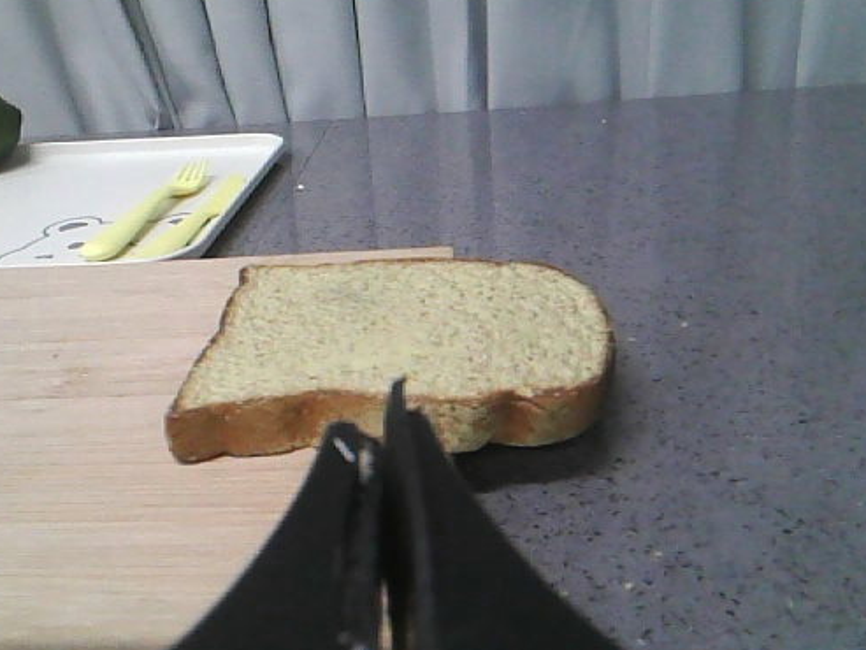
(1) Before grasping the bread at (503, 346), does the gripper need to go left? Reply YES or NO.
Solution: NO
(2) The bread at (503, 346): how far in front of the fingers, along the direction the hand points?
Solution: The axial distance from the jaws to the bread at (503, 346) is 159 mm.
